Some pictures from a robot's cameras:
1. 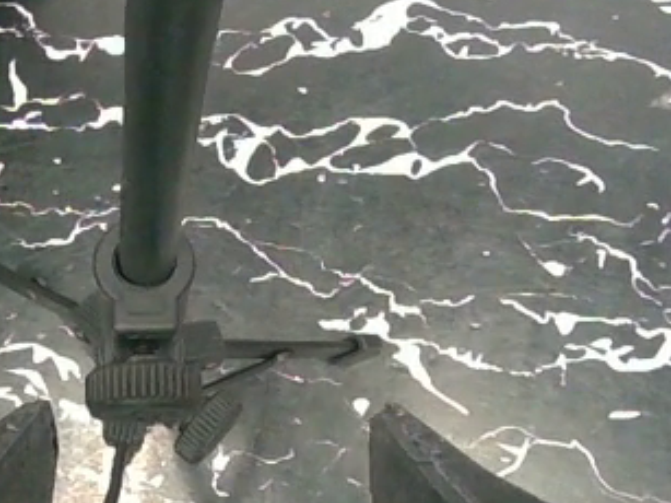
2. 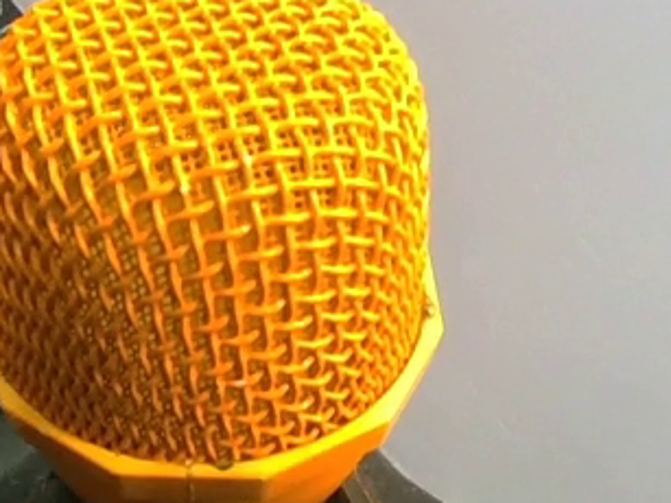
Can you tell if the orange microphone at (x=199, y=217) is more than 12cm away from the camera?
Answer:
no
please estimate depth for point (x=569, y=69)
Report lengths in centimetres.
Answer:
52.9cm
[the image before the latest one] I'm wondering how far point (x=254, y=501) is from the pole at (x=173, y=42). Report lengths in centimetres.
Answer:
25.2cm
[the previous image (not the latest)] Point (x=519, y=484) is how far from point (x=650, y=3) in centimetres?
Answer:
20.0cm
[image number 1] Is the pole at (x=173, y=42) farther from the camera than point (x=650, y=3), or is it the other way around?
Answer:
point (x=650, y=3)
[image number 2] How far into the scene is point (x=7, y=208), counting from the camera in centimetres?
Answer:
7.4cm
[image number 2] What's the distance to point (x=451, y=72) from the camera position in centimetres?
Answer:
55.9cm
